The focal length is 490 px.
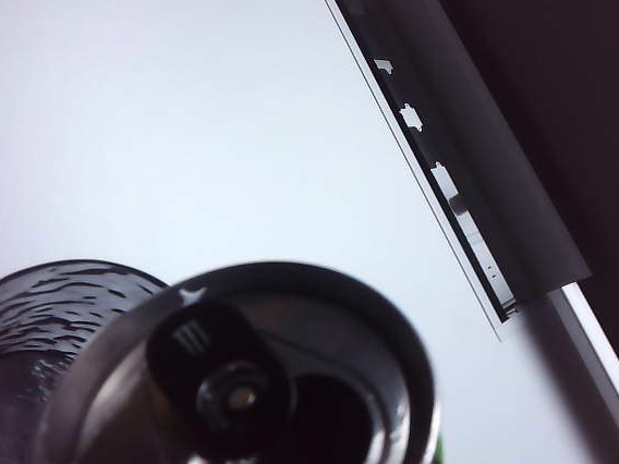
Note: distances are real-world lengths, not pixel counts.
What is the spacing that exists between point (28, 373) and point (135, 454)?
16.3 cm

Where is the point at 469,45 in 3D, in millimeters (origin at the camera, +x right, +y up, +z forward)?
(170, 198, 526)

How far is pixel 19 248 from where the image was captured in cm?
22.8

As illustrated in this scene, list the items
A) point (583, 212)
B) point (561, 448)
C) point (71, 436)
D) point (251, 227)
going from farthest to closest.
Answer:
point (583, 212)
point (561, 448)
point (251, 227)
point (71, 436)

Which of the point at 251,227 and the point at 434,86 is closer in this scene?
the point at 251,227

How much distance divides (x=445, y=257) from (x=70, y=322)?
0.318 meters

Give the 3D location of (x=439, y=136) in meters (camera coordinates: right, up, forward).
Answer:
(0.135, 0.099, 0.513)

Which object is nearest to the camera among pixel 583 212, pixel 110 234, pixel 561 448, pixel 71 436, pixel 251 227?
pixel 71 436

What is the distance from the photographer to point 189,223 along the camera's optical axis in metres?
0.287

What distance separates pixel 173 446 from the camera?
0.070 m

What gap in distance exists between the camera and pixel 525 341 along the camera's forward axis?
448 mm

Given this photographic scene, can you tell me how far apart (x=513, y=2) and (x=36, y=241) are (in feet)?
1.551

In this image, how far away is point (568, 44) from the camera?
0.457 m

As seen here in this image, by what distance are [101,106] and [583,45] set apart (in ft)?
1.349

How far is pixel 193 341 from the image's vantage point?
0.074 metres

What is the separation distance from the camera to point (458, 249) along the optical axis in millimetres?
444

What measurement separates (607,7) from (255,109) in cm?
32.2

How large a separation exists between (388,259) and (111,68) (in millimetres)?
230

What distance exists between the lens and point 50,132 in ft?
0.858

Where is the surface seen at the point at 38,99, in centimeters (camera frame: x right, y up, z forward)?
(-14.2, 6.9, 26.5)

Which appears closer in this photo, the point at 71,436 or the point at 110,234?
the point at 71,436

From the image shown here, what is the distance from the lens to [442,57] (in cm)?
52.6
